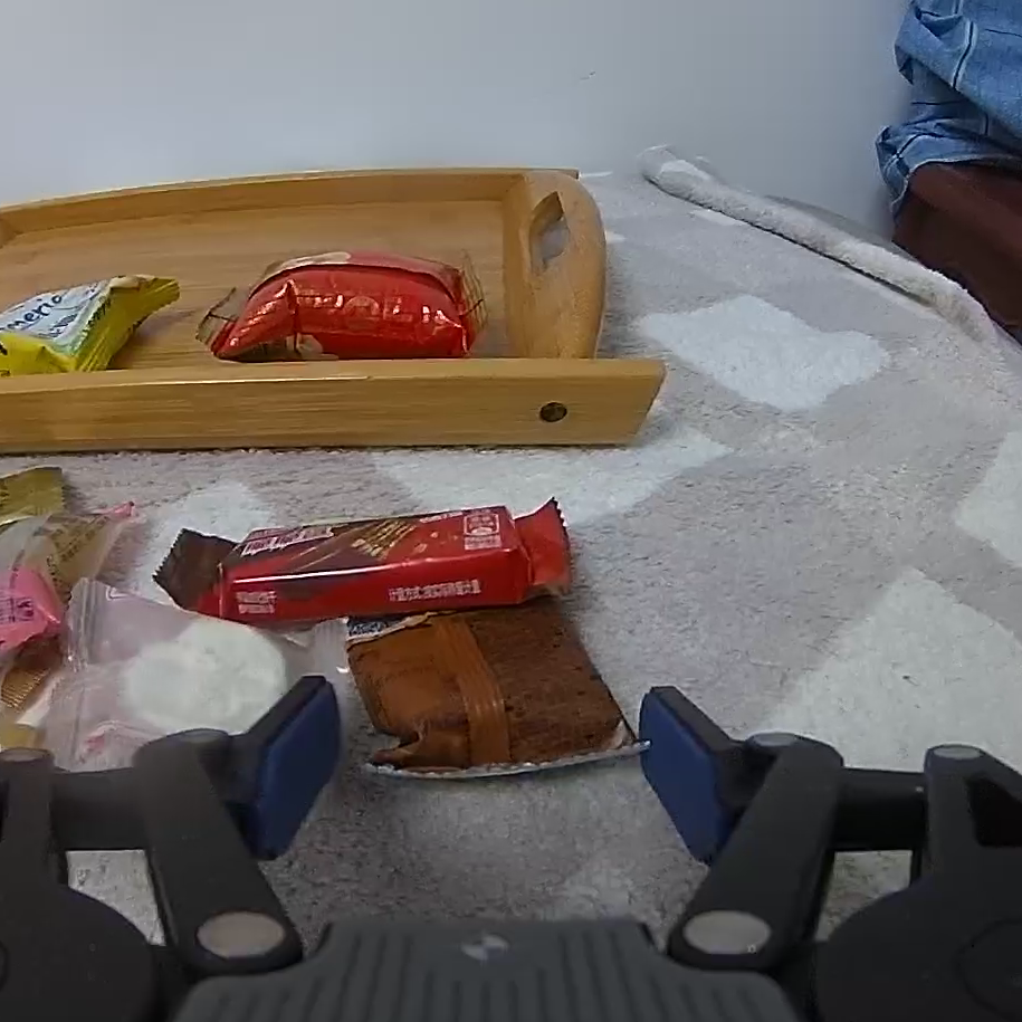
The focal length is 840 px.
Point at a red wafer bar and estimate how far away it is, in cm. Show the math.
Pixel: (469, 556)
Edges: (159, 583), (569, 550)
Apparent size = √((569 - 159)² + (583 - 550)²) = 411 px
True size ≈ 9.6 cm
Distance = focal length × true size / apparent size = 840 × 9.6 / 411 = 19.6 cm
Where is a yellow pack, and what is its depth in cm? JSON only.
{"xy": [72, 330], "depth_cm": 25.9}
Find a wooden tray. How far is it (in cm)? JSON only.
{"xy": [202, 233], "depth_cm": 40.3}
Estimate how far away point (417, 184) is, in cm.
43.4
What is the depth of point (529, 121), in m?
0.618
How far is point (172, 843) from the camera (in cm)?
7.0
